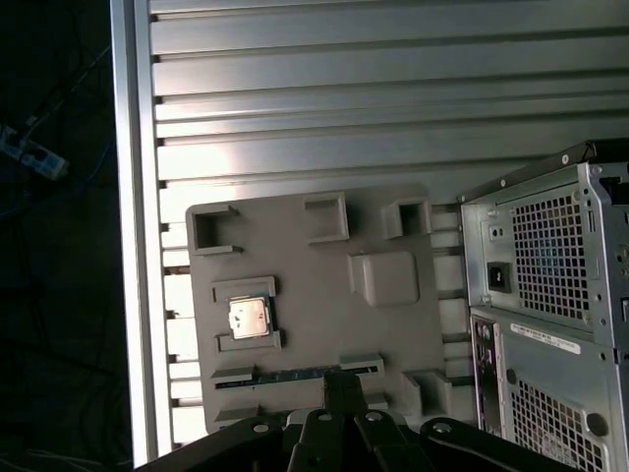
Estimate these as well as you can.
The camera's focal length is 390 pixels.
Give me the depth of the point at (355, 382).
I'd say 14 cm.
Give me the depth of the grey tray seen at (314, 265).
I'd say 35 cm.
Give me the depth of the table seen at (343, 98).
I'd say 36 cm.
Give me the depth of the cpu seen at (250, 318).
I'd say 33 cm.
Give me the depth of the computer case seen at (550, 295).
I'd say 25 cm.
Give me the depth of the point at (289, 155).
I'd say 36 cm.
